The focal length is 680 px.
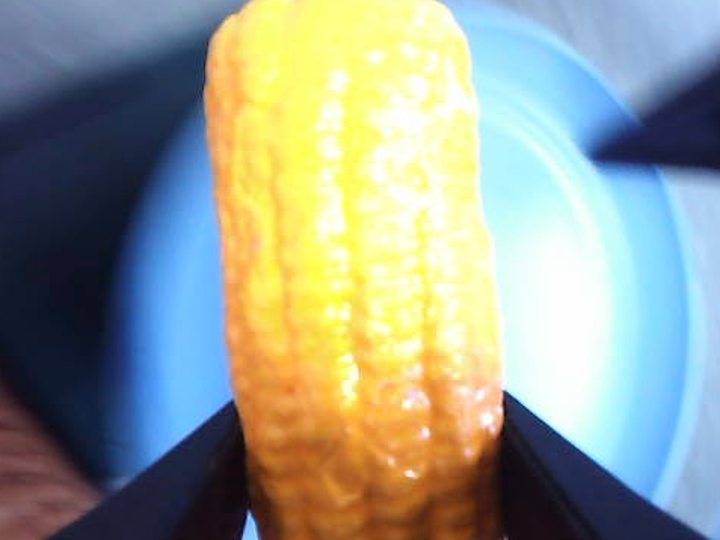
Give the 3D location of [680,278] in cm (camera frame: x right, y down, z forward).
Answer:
(17.4, 0.4, 37.0)

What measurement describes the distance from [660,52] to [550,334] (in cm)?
31.4

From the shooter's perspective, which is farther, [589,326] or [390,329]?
[589,326]

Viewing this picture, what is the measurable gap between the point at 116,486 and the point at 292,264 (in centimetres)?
22.2

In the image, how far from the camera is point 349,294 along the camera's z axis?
94mm

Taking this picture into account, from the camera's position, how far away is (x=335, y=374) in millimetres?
95

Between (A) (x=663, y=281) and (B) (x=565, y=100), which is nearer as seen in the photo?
(B) (x=565, y=100)

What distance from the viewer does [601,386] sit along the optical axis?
32.6cm

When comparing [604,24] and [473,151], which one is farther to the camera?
[604,24]

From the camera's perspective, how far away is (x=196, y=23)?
359mm

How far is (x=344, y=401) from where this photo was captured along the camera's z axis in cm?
9.5

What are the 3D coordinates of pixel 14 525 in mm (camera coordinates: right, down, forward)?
(-110, 82, 225)

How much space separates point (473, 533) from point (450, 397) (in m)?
0.021

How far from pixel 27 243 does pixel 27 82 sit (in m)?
0.080

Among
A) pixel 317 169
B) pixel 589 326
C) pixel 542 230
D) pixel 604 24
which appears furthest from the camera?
pixel 604 24

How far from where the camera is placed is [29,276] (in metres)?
0.289

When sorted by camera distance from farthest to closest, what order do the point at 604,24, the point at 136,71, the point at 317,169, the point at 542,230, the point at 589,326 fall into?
the point at 604,24
the point at 136,71
the point at 589,326
the point at 542,230
the point at 317,169

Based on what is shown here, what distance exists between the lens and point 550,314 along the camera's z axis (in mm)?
291

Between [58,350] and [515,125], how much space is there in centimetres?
20.7

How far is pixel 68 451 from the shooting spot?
276 millimetres

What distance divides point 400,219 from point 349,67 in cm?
2.2

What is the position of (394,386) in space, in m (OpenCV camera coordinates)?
(0.005, 0.016, 0.095)

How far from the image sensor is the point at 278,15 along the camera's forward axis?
0.319 ft
